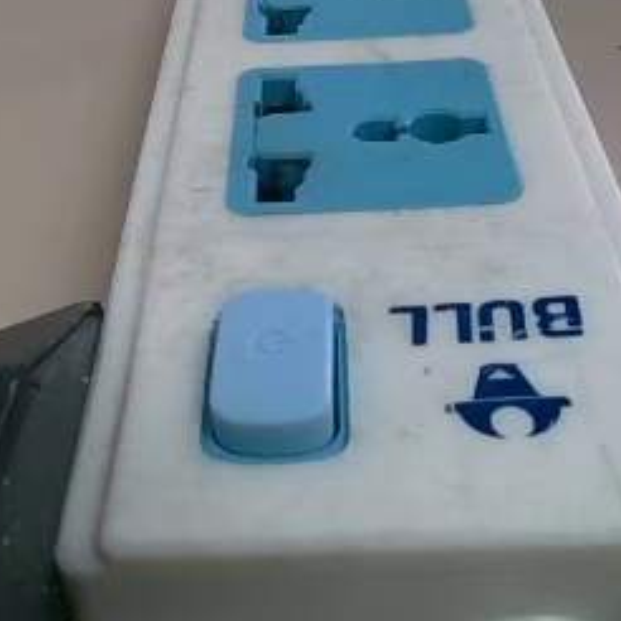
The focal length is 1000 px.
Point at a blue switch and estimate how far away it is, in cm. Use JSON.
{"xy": [273, 402], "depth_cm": 8.3}
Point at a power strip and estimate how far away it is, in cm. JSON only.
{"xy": [402, 465], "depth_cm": 8.1}
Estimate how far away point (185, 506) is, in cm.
7.9
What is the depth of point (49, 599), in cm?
7.7
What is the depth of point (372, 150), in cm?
11.7
